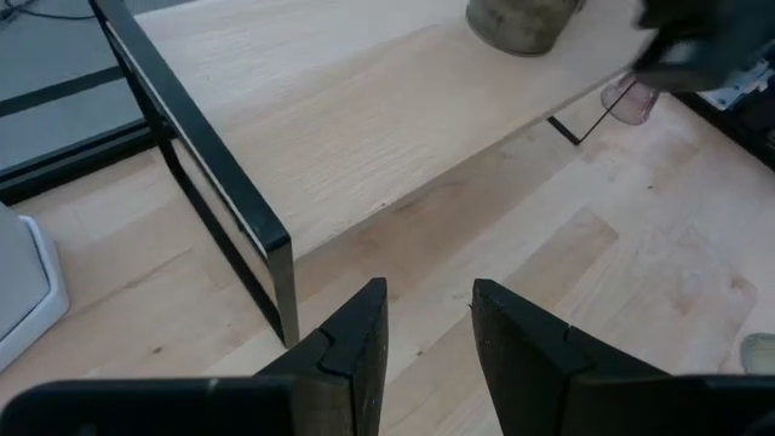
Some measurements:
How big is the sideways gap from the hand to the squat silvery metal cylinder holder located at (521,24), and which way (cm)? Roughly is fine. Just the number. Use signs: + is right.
+9
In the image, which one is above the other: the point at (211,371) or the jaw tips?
the jaw tips
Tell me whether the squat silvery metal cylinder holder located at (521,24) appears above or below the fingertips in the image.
above
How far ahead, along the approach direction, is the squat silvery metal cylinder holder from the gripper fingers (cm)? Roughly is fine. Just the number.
23
